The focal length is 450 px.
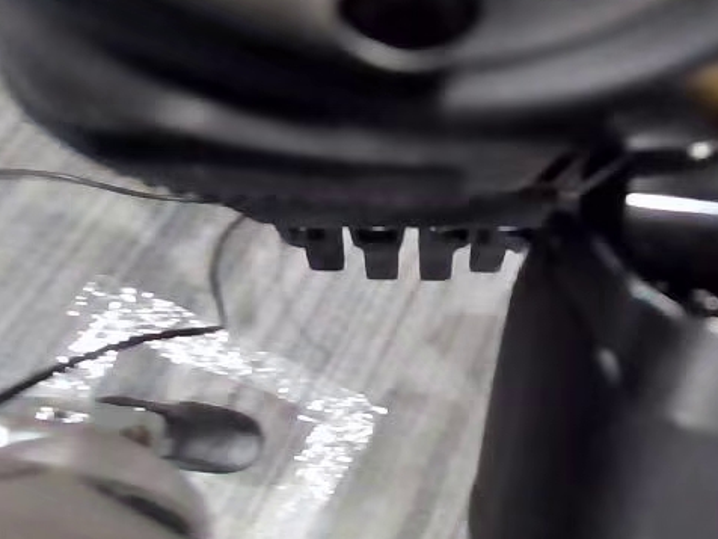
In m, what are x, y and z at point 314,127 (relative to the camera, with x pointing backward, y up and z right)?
(-0.051, 0.015, -0.005)

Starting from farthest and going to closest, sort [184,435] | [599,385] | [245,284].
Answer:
[245,284] → [184,435] → [599,385]

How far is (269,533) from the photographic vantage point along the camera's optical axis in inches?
22.82

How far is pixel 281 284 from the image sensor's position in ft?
2.138

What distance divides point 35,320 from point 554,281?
0.696 metres

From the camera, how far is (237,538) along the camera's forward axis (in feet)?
1.888

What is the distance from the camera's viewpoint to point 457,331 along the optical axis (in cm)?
68.0

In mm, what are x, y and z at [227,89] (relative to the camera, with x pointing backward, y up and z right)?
(-50, 18, -13)

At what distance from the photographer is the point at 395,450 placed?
634mm

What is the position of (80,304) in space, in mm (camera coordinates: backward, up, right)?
(-616, -45, -347)

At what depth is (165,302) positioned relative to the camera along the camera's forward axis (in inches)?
24.73

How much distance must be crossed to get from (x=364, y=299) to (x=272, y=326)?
134mm

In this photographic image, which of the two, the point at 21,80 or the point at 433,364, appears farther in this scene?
the point at 433,364

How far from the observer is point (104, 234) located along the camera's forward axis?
0.635 m

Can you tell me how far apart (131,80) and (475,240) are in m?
0.087

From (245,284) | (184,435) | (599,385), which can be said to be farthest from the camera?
(245,284)

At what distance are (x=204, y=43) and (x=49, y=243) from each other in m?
0.688

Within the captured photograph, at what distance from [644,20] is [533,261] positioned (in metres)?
0.031

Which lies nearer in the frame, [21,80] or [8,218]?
[21,80]

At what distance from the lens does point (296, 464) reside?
0.613 metres

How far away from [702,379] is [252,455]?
0.593 meters

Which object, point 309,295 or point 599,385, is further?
point 309,295

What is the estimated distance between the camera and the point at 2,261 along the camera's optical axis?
0.614m
